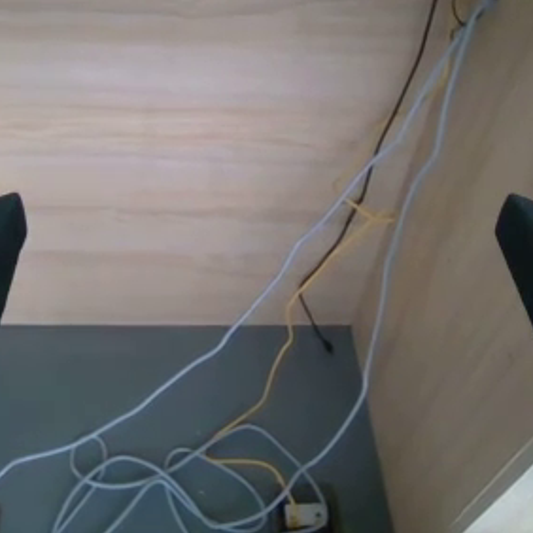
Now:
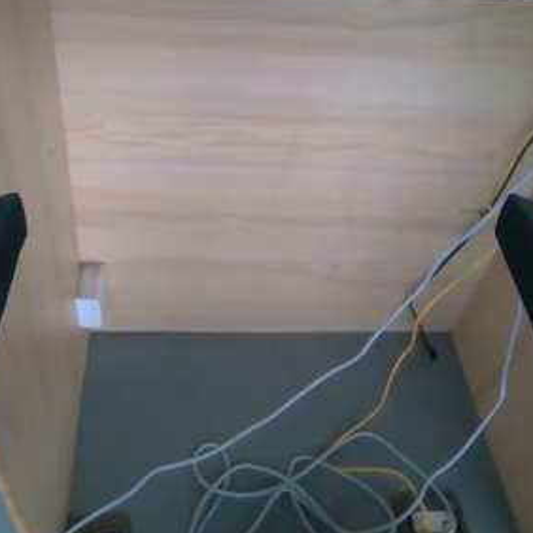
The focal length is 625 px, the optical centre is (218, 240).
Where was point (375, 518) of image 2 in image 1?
[245, 510]
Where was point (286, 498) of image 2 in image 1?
[158, 489]
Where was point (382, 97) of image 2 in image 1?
[225, 86]
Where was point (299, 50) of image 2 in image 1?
[130, 39]
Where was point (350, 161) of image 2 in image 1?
[207, 151]
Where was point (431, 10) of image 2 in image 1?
out of view
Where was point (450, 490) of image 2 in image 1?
[328, 483]
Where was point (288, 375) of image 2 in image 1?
[177, 367]
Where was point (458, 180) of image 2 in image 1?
[322, 170]
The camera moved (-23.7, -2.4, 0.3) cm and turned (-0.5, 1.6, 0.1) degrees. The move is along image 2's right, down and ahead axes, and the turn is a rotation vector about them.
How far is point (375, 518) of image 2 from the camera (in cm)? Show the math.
In image 1: (245, 510)
Lens distortion: small
Without the rotation = (245, 510) rotated by (0.5, -1.6, -0.1) degrees = (228, 503)
Parallax in x = 228 - 375 = -147 px
Pixels from centre = 228 - 218 = 10 px
Depth = (focal length * move right - pixels from centre * move ahead) / parallax = (625 * (-23.7) - 10 * 0.3) / (-147) = (-14812.5 - 3) / (-147) = -14815.5 / (-147) = 100.8 cm
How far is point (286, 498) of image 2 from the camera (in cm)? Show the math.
In image 1: (158, 489)
Lens distortion: small
Without the rotation = (158, 489) rotated by (0.5, -1.6, -0.1) degrees = (141, 484)
Parallax in x = 141 - 286 = -145 px
Pixels from centre = 141 - 218 = -77 px
Depth = (focal length * move right - pixels from centre * move ahead) / parallax = (625 * (-23.7) - (-77) * 0.3) / (-145) = (-14812.5 - (-23.1)) / (-145) = -14789.4 / (-145) = 102.0 cm
